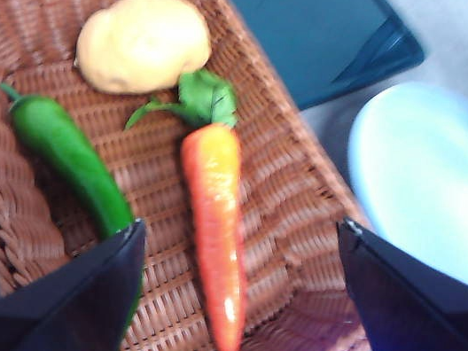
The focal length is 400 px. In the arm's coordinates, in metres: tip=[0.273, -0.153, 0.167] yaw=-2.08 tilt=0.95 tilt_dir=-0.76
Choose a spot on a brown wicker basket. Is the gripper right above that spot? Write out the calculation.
Brown wicker basket: pixel (289, 177)
Where the gripper would land: (164, 325)
Gap right in the picture ≈ 0.072 m
Gap up in the picture ≈ 0.092 m
Picture right, in the arm's axes = (cos(yaw), sin(yaw)) = (cos(-2.08), sin(-2.08)) = (-0.487, -0.873)
Picture up, in the arm's axes = (-sin(yaw), cos(yaw)) = (0.873, -0.487)
Move = gap right × picture right + gap up × picture up = 0.072 × (-0.487, -0.873) + 0.092 × (0.873, -0.487) = (0.045, -0.108) m
Goal = tip + move = (0.273, -0.153) + (0.045, -0.108) = (0.318, -0.261) m
Distance to move = √(0.045² + (-0.108)²) = 0.117 m
Lined up (within 0.02 m)? 0.117 ≥ 0.02, so no
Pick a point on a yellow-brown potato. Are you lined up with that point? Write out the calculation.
Yellow-brown potato: pixel (144, 43)
Where the gripper would land: (164, 325)
Gap right in the picture ≈ -0.039 m
Gap up in the picture ≈ 0.158 m
Picture right, in the arm's axes = (cos(yaw), sin(yaw)) = (cos(-2.08), sin(-2.08)) = (-0.487, -0.873)
Picture up, in the arm's axes = (-sin(yaw), cos(yaw)) = (0.873, -0.487)
Move = gap right × picture right + gap up × picture up = -0.039 × (-0.487, -0.873) + 0.158 × (0.873, -0.487) = (0.157, -0.043) m
Goal = tip + move = (0.273, -0.153) + (0.157, -0.043) = (0.430, -0.196) m
Distance to move = √(0.157² + (-0.043)²) = 0.163 m
Lined up (within 0.02 m)? 0.163 ≥ 0.02, so no
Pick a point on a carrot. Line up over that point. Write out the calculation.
Carrot: pixel (214, 230)
Where the gripper would land: (164, 325)
Gap right in the picture ≈ 0.021 m
Gap up in the picture ≈ 0.051 m
Picture right, in the arm's axes = (cos(yaw), sin(yaw)) = (cos(-2.08), sin(-2.08)) = (-0.487, -0.873)
Picture up, in the arm's axes = (-sin(yaw), cos(yaw)) = (0.873, -0.487)
Move = gap right × picture right + gap up × picture up = 0.021 × (-0.487, -0.873) + 0.051 × (0.873, -0.487) = (0.034, -0.043) m
Goal = tip + move = (0.273, -0.153) + (0.034, -0.043) = (0.307, -0.196) m
Distance to move = √(0.034² + (-0.043)²) = 0.055 m
Lined up before the move (within 0.02 m)? 0.055 ≥ 0.02, so no
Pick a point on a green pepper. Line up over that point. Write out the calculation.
Green pepper: pixel (68, 154)
Where the gripper would land: (164, 325)
Gap right in the picture ≈ -0.071 m
Gap up in the picture ≈ 0.084 m
Picture right, in the arm's axes = (cos(yaw), sin(yaw)) = (cos(-2.08), sin(-2.08)) = (-0.487, -0.873)
Picture up, in the arm's axes = (-sin(yaw), cos(yaw)) = (0.873, -0.487)
Move = gap right × picture right + gap up × picture up = -0.071 × (-0.487, -0.873) + 0.084 × (0.873, -0.487) = (0.108, 0.021) m
Goal = tip + move = (0.273, -0.153) + (0.108, 0.021) = (0.381, -0.132) m
Distance to move = √(0.108² + 0.021²) = 0.110 m
Lined up before the move (within 0.02 m)? 0.110 ≥ 0.02, so no
